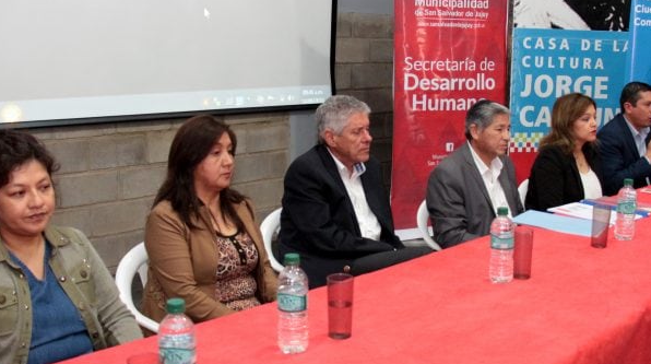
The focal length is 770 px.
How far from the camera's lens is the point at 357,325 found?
5.88 feet

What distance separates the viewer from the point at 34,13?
11.0 ft

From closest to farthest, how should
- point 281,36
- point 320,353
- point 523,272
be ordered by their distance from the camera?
1. point 320,353
2. point 523,272
3. point 281,36

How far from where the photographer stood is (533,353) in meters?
1.63

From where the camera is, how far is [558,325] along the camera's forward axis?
1805 millimetres

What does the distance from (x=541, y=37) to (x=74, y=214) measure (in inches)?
118

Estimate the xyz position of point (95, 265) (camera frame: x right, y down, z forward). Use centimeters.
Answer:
(-60, 22, 202)

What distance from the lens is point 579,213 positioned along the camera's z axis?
3113 millimetres

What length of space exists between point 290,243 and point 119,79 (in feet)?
4.20

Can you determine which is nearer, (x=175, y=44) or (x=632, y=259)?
(x=632, y=259)

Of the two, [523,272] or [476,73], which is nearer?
[523,272]

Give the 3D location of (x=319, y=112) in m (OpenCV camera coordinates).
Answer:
(-0.02, -0.28, 3.10)

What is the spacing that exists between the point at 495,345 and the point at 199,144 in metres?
1.19

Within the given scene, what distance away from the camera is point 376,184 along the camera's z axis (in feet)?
10.5

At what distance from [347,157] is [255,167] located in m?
1.42

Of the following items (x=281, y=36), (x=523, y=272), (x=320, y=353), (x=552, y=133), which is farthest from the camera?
(x=281, y=36)

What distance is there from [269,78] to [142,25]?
80 cm

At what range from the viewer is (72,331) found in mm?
1934

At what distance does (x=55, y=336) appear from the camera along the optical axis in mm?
1899

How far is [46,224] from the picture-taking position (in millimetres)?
1904

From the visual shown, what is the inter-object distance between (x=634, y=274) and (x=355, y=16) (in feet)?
9.68

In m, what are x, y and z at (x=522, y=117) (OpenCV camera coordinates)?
(1.24, -0.41, 4.85)
